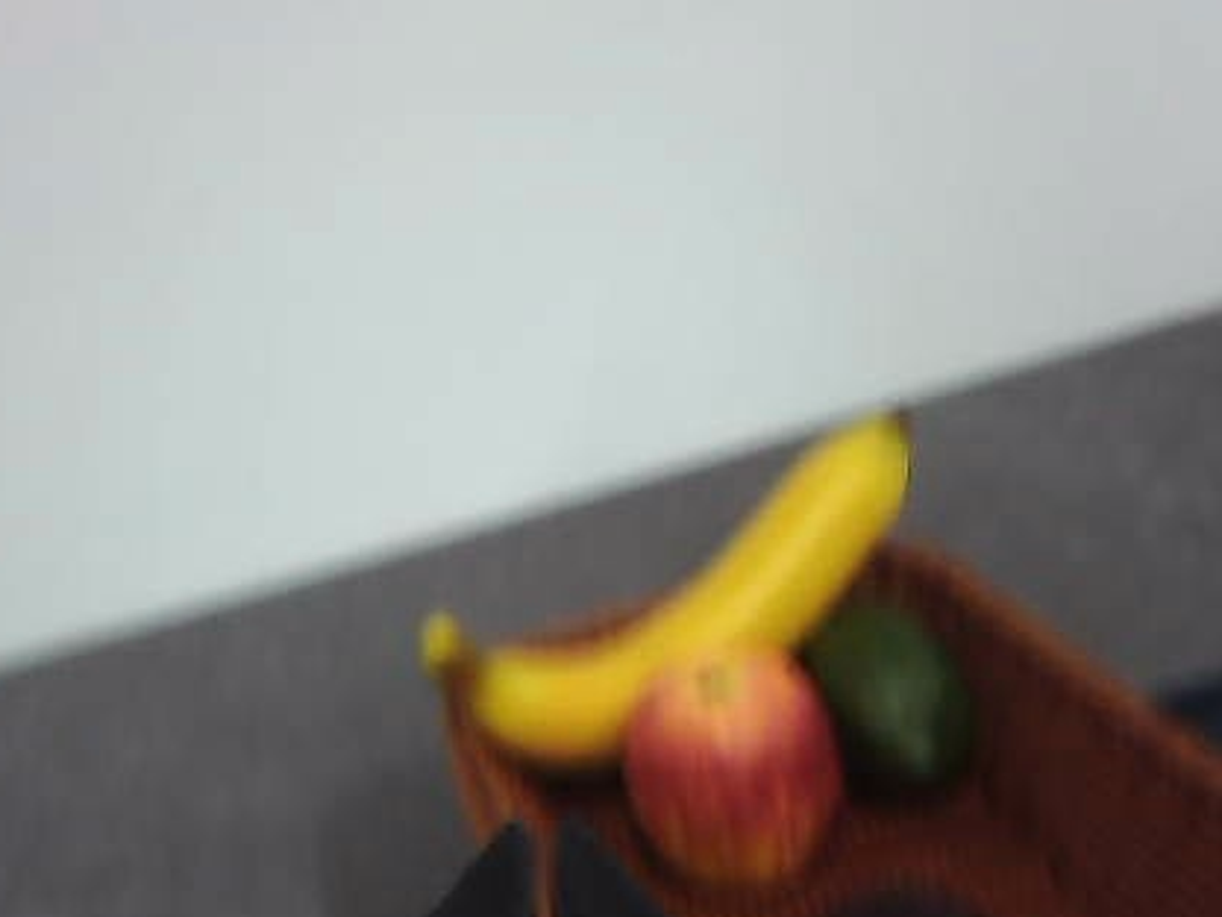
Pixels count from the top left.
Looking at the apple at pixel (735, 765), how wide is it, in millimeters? 66 millimeters
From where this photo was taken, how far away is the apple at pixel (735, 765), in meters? 0.390 meters
